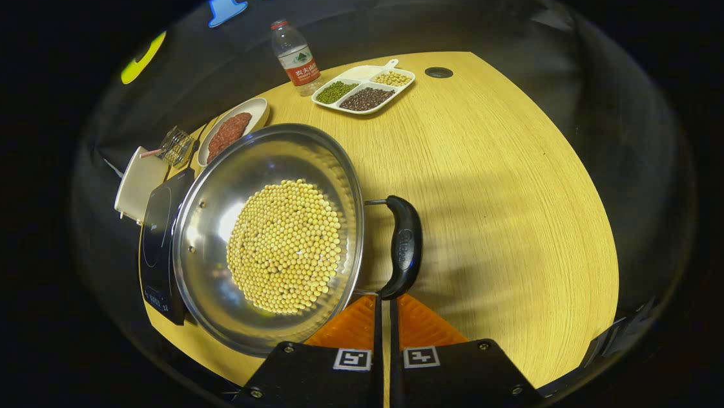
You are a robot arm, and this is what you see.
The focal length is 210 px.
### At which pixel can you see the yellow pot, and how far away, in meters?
Not visible.

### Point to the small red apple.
Not visible.

### Estimate how far from the lens the pot near 268,241 is. Report lengths in meters.
About 0.228 metres.

### Seen from the camera, which is farther off, the spot at pixel 267,279 or the spot at pixel 516,75?
The spot at pixel 516,75.

### What's the depth of the spot at pixel 493,172 in this frame, in meters?
About 0.198 metres.

